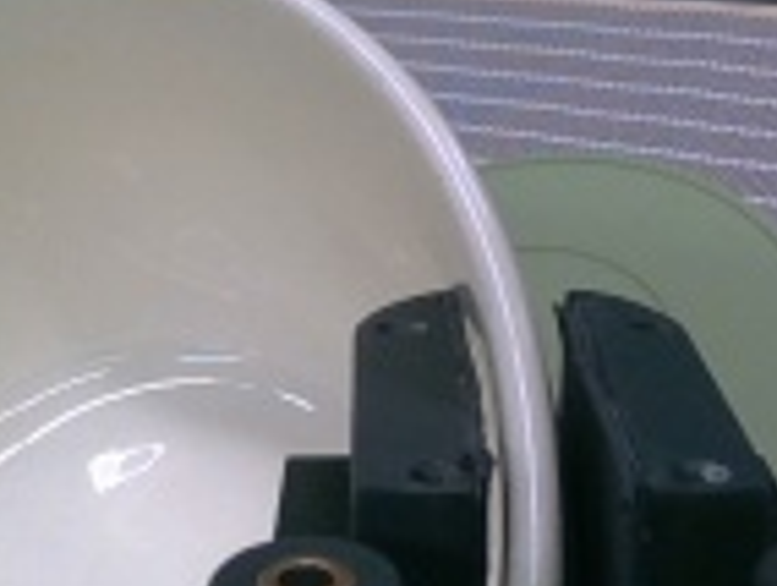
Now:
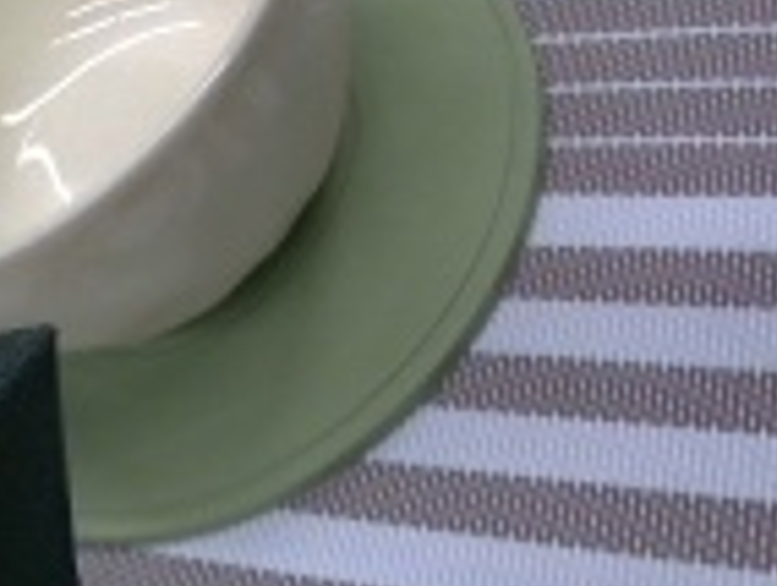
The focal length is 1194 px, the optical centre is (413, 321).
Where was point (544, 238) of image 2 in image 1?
out of view
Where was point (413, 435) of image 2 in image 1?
out of view
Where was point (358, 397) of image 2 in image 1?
out of view
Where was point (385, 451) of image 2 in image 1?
out of view
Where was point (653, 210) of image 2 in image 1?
out of view
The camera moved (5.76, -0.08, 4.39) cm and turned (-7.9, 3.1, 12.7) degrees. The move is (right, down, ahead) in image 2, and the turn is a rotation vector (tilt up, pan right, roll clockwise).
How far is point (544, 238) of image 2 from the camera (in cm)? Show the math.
Match in image 1: out of view, so can't triangulate
Estimated depth ≈ 22.6 cm
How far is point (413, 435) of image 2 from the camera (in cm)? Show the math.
Match in image 1: out of view, so can't triangulate
Estimated depth ≈ 21.7 cm
